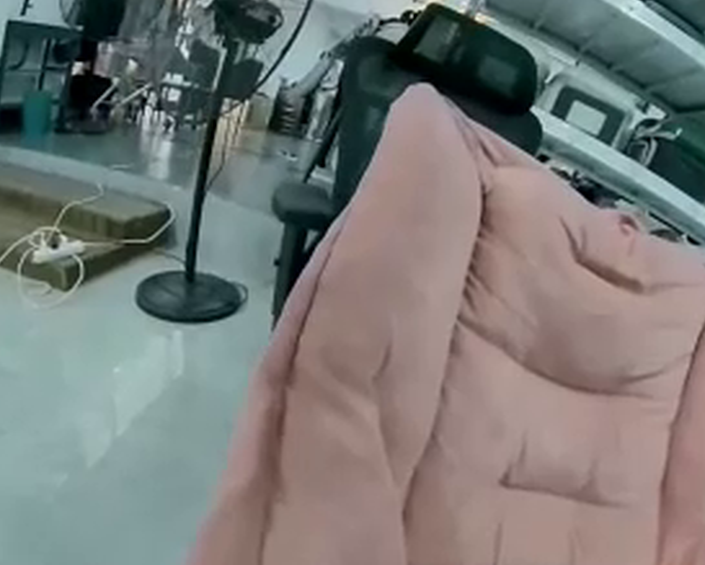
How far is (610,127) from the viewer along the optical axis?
1137mm

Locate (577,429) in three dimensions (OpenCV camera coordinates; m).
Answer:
(0.268, 0.175, 0.396)

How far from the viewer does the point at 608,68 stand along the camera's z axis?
138.9 centimetres

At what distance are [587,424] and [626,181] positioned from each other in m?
1.075

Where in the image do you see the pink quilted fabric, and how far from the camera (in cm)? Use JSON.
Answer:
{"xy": [551, 375], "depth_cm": 42.0}

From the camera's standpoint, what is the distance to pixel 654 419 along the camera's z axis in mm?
384

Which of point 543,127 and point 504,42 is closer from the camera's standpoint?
point 504,42

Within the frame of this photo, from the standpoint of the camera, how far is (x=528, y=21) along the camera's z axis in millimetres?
1417

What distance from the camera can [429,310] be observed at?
1.157ft

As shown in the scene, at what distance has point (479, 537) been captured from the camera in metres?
0.350

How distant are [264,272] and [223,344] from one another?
61.5 centimetres

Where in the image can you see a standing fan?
[200,11]

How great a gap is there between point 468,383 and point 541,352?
0.098 metres

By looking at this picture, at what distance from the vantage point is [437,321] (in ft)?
1.198

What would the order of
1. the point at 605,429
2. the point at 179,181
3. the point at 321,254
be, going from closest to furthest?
1. the point at 321,254
2. the point at 605,429
3. the point at 179,181

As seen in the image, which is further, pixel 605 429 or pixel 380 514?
pixel 605 429

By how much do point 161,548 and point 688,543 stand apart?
3.305 ft

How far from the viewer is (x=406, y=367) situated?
325 mm

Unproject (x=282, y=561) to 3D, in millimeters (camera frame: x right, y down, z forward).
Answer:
(-47, 144, 183)
